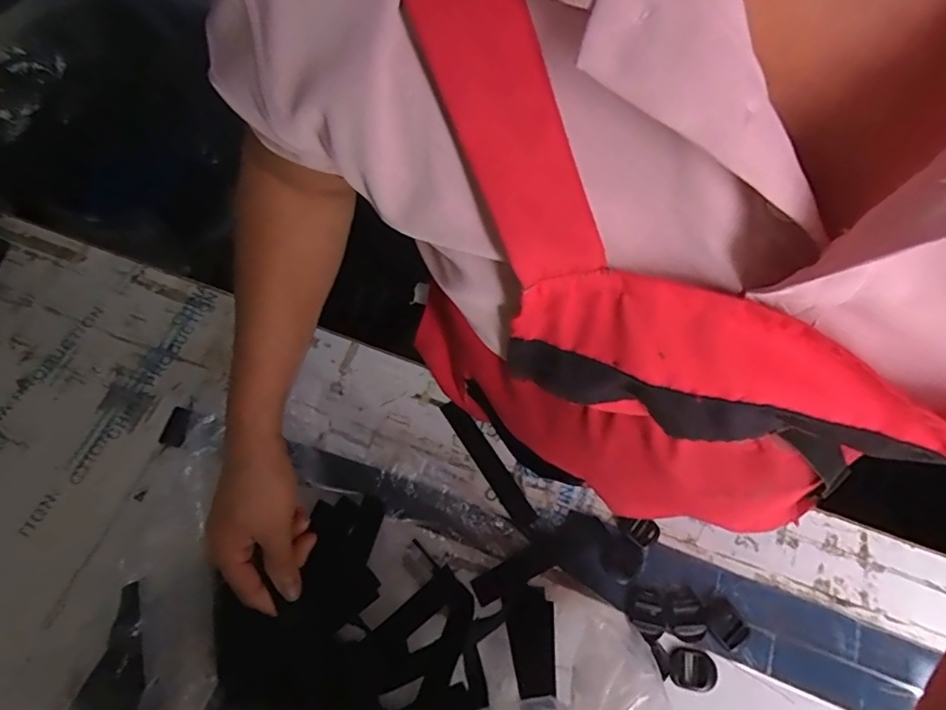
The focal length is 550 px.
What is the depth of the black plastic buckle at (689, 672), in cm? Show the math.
Opposite edges: (667, 669), (717, 669)
Real size ≈ 4.4 cm
Size in the image = 717 - 667 = 50 px
Depth = focal length × real size / size in the image = 550 × 4.4 / 50 = 48.4 cm
